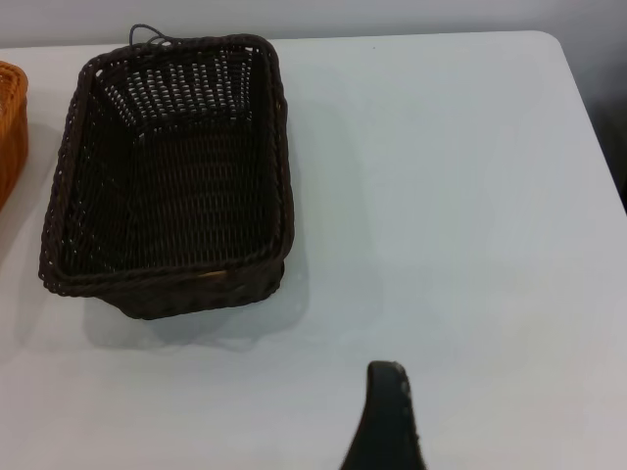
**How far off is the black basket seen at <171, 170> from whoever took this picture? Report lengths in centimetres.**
62.0 centimetres

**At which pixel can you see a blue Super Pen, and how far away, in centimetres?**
I don't see any blue Super Pen in this image.

